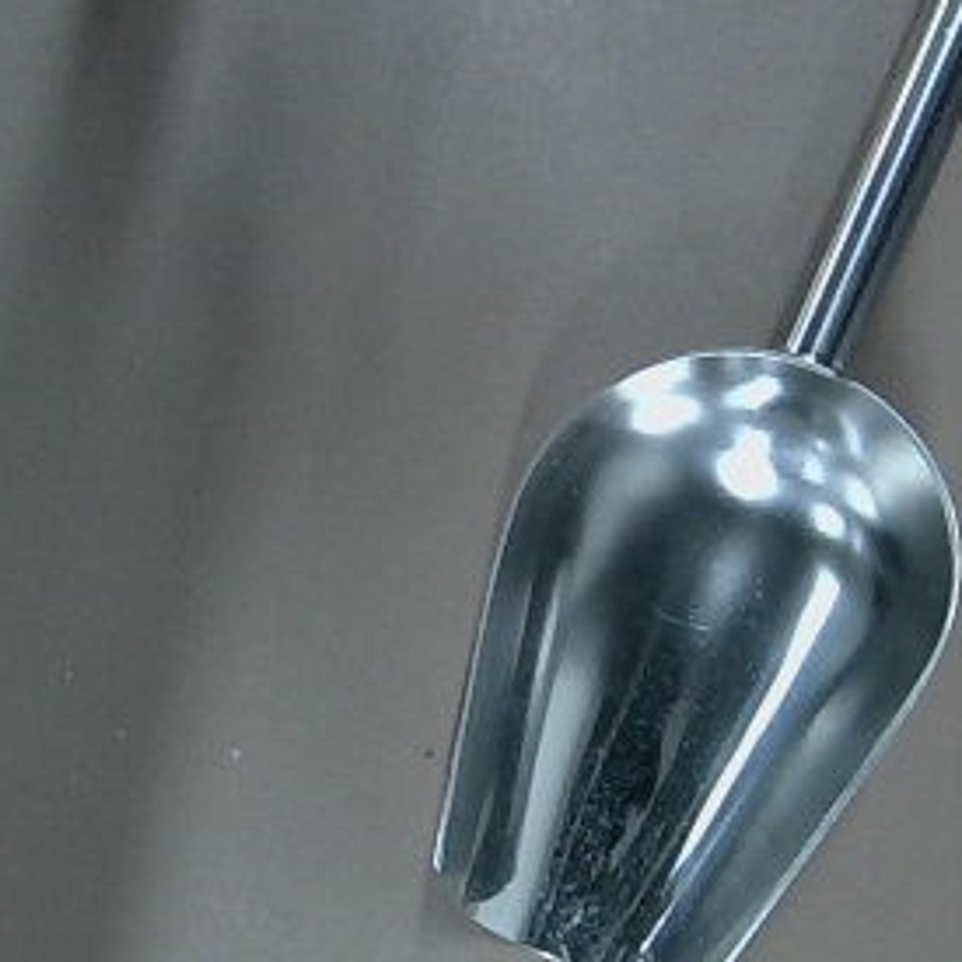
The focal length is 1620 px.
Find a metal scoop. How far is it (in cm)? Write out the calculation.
Location: (725, 582)
Endpoints: (641, 371), (958, 578)
Size in the image = √((958 - 641)² + (578 - 371)²) = 379 px
Physical size ≈ 8.1 cm
Depth = focal length · physical size / size in the image = 1620 · 8.1 / 379 = 34.6 cm
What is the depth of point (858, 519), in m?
0.350
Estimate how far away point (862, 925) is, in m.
0.383
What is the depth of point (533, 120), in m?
0.390
